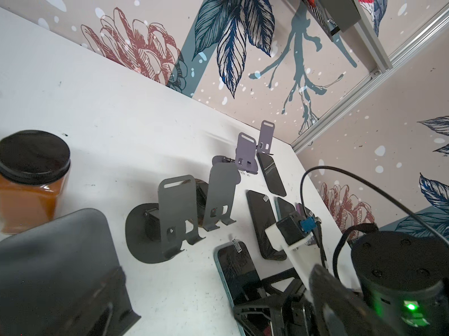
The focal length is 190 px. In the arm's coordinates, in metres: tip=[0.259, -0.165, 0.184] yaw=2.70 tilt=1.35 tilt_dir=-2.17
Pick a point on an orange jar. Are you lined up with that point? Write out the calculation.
Orange jar: at (28, 184)
Where the gripper would land if lowered straight down: (136, 321)
Gap right in the image ≈ -0.112 m
Gap up in the image ≈ 0.062 m
Image right, in the arm's axes = (cos(yaw), sin(yaw)) = (cos(2.70), sin(2.70)) = (-0.904, 0.427)
Image up, in the arm's axes = (-sin(yaw), cos(yaw)) = (-0.427, -0.904)
Move = gap right × image right + gap up × image up = -0.112 × (-0.904, 0.427) + 0.062 × (-0.427, -0.904) = (0.075, -0.104) m
New position = tip + move = (0.259, -0.165) + (0.075, -0.104) = (0.334, -0.269) m
Length of the move = √(0.075² + (-0.104)²) = 0.128 m
Lined up (within 0.02 m)? 0.128 ≥ 0.02, so no
